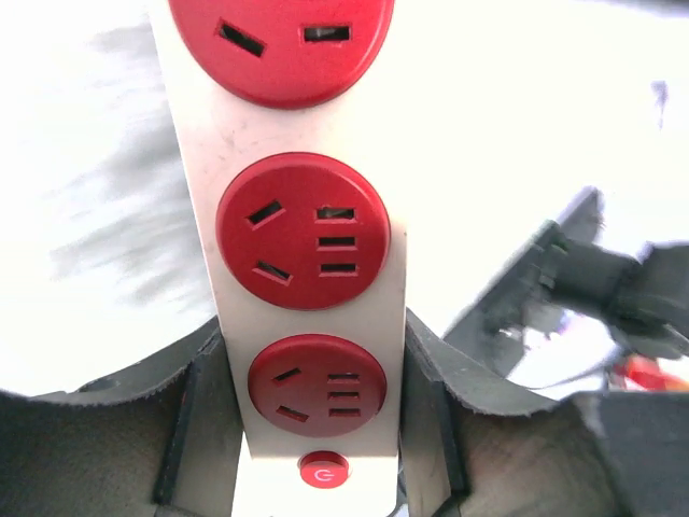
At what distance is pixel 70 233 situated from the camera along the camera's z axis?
0.152m

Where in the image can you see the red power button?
(324, 470)

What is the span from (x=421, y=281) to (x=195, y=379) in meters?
0.221

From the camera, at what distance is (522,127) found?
0.311 m

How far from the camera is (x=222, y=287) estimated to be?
101 millimetres

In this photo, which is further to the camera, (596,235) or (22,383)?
(596,235)

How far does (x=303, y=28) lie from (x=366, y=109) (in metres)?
0.018

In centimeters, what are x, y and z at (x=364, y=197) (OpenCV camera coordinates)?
(0.4, -1.3, 8.7)

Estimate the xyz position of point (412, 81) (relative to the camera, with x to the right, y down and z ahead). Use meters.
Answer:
(0.013, -0.034, 0.079)

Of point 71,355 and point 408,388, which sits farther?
point 71,355

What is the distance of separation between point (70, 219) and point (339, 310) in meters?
0.112

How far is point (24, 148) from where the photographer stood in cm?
13.7

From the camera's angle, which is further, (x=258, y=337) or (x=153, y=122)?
(x=153, y=122)

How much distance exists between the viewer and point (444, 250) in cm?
29.3

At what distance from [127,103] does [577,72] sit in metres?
0.342

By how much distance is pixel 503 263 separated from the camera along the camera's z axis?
0.348 meters

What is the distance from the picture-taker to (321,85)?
0.253 feet

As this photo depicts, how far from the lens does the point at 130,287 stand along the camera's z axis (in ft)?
0.559
